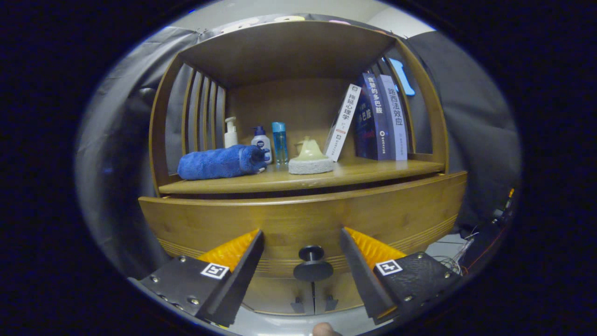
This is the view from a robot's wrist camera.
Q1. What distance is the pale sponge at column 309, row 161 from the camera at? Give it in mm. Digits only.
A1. 226

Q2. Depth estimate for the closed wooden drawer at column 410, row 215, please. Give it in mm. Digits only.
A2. 153

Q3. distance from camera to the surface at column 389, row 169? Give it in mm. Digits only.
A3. 210

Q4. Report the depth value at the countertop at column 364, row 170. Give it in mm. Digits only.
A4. 216

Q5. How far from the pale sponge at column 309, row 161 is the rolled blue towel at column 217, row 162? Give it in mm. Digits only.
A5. 161

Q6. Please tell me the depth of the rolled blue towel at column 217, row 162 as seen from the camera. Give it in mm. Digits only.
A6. 240

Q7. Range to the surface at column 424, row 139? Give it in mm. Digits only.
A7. 610

